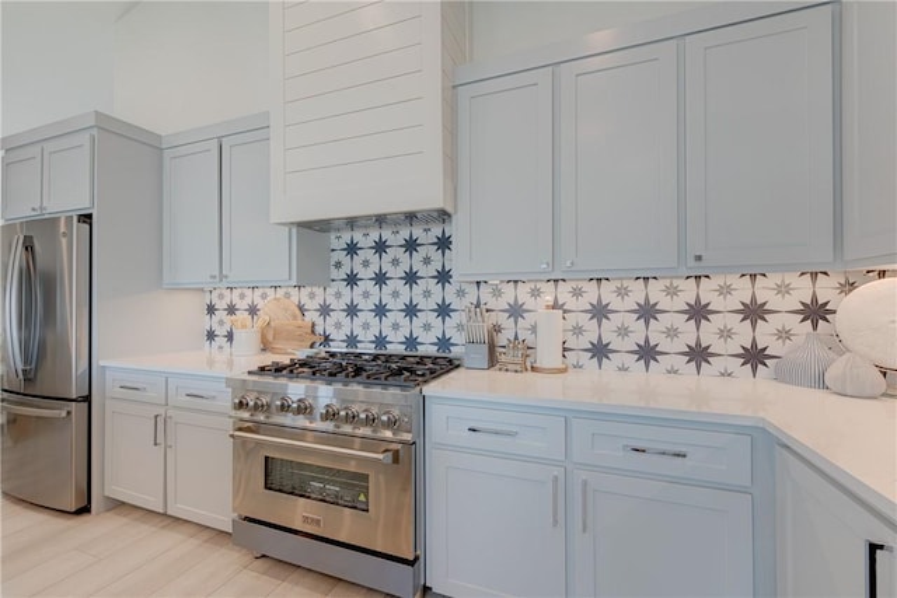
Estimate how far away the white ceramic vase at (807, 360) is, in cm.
159.2
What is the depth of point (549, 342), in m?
1.93
